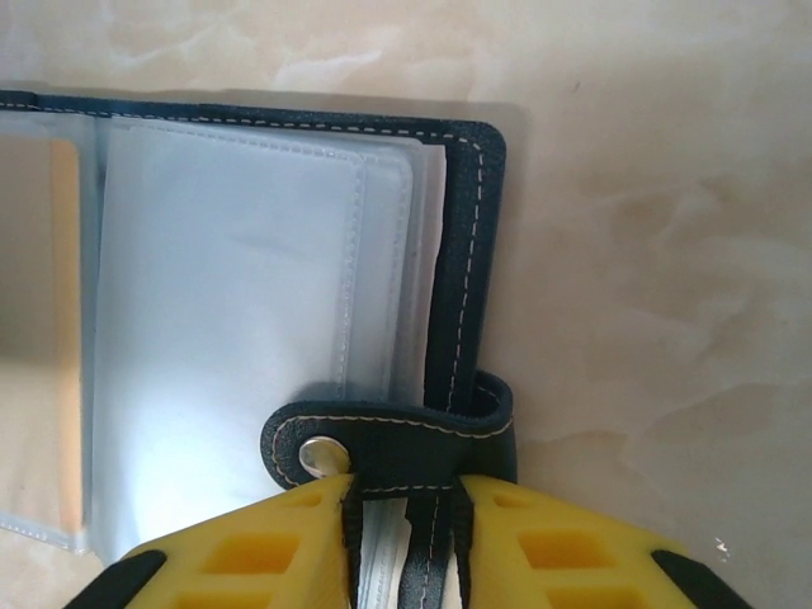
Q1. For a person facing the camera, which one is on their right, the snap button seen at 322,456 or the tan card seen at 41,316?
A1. the tan card

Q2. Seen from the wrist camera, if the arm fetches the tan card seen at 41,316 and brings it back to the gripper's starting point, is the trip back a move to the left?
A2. no

